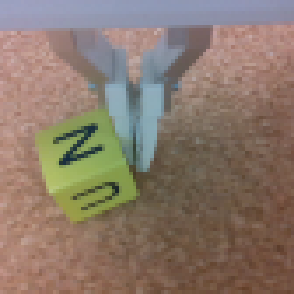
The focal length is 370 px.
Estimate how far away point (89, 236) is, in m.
0.171
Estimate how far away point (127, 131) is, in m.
0.222
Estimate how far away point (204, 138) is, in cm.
19.0
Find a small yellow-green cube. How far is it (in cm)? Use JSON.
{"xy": [85, 166], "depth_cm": 14.8}
